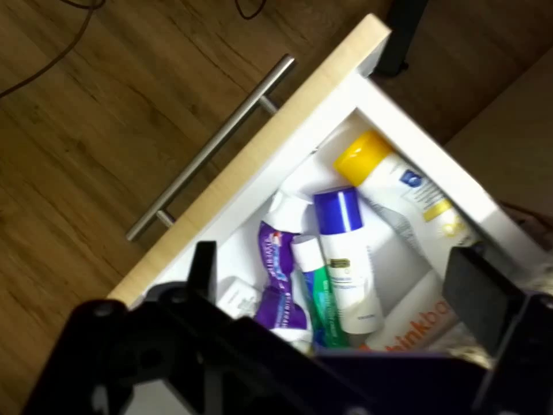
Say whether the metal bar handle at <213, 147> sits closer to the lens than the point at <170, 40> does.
Yes.
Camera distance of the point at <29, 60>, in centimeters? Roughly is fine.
121 cm.
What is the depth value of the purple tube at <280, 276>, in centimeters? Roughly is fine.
37 cm.
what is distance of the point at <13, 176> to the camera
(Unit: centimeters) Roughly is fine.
128 cm.
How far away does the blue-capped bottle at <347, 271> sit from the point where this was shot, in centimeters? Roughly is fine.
35 cm.
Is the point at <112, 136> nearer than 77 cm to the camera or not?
No.
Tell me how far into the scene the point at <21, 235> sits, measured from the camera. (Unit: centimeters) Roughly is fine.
130 cm.
